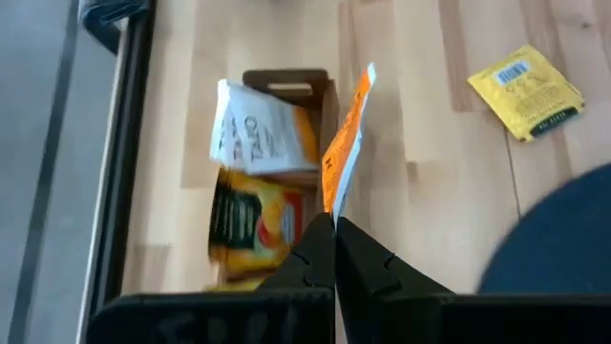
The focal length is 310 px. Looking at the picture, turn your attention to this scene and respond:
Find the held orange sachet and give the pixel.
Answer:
[346, 134]

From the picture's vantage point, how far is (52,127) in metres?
1.48

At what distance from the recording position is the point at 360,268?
0.232 feet

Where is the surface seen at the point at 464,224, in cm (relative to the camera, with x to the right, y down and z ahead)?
(13.1, 4.1, 25.7)

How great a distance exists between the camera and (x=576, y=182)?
0.25m

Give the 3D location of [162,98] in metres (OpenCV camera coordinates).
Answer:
(-0.160, -0.084, 0.338)

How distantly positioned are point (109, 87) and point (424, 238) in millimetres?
1665

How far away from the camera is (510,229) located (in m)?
0.25

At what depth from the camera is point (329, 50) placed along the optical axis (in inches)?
12.41

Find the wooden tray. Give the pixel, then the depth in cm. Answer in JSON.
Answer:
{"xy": [286, 81], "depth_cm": 24.7}

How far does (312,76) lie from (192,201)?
168mm

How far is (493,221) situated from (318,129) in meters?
0.17

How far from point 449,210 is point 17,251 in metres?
1.81

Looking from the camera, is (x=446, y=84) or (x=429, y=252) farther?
(x=446, y=84)

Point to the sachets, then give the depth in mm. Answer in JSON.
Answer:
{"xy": [256, 143], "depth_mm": 233}

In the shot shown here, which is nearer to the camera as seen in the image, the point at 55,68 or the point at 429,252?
the point at 429,252

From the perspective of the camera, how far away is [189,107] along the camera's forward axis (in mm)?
330

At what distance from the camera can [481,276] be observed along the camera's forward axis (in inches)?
9.68

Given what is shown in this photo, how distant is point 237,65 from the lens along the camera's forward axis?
1.086 feet

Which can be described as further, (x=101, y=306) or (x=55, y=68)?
(x=55, y=68)
